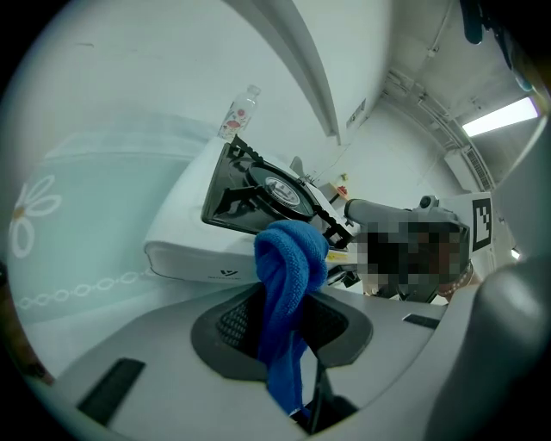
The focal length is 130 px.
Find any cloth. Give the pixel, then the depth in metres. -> <288, 259>, 0.080 m
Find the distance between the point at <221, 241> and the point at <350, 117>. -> 2.444 m
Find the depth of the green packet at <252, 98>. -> Green packet not visible
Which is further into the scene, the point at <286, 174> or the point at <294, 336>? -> The point at <286, 174>
